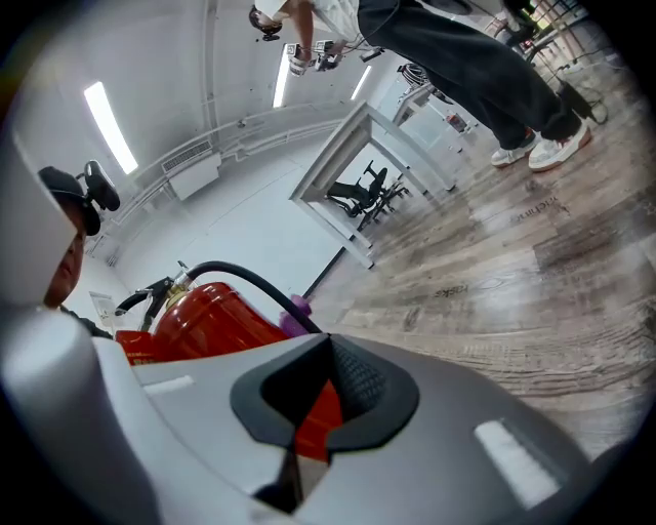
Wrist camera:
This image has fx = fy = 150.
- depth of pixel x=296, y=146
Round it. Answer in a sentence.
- Its depth is about 11 feet.
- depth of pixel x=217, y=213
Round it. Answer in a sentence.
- Its depth is about 8 feet.
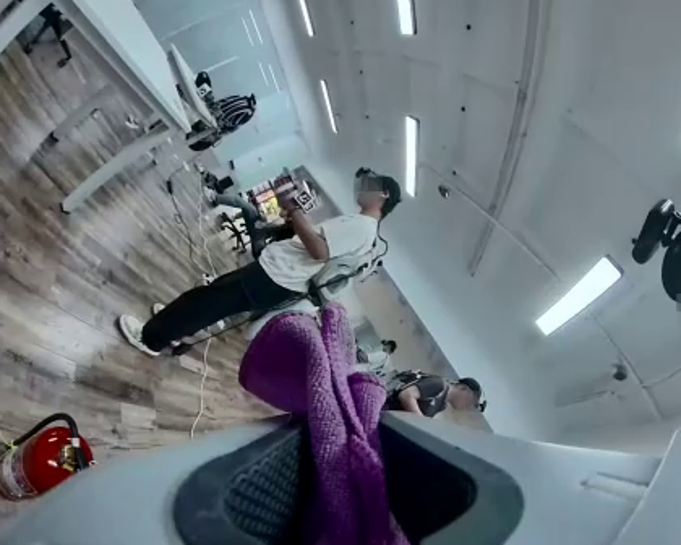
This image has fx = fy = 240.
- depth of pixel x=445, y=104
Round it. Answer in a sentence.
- Its depth is about 9 feet.
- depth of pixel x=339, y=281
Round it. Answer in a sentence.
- Its depth is about 4 feet.
